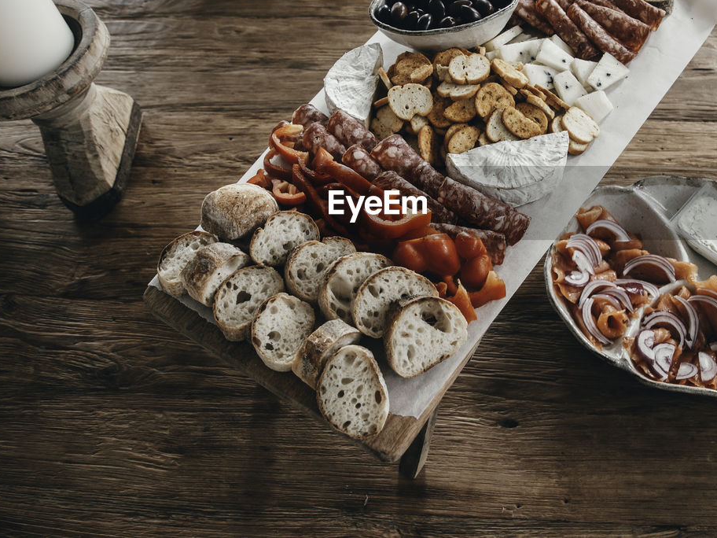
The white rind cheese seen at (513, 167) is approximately six centimetres in width.
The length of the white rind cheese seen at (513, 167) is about ten centimetres.
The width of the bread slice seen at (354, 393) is five centimetres.
